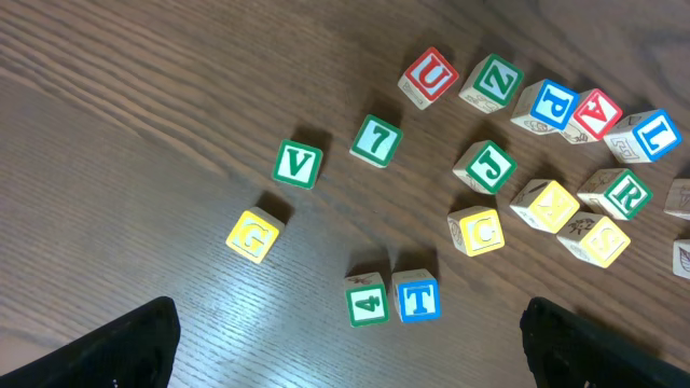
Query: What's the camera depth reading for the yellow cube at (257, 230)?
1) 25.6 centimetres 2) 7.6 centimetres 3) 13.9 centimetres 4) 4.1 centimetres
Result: 1) 25.6 centimetres
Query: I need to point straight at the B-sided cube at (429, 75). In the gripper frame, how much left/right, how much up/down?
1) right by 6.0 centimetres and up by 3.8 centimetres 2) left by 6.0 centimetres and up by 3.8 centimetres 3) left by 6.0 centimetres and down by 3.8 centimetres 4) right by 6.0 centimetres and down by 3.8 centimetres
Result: 1) right by 6.0 centimetres and up by 3.8 centimetres
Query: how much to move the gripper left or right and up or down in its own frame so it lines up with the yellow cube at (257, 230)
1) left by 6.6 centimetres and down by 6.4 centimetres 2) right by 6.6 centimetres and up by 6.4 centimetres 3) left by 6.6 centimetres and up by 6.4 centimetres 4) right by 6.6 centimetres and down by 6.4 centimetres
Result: 1) left by 6.6 centimetres and down by 6.4 centimetres
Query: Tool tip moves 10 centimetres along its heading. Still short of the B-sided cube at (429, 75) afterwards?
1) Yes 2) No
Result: 1) Yes
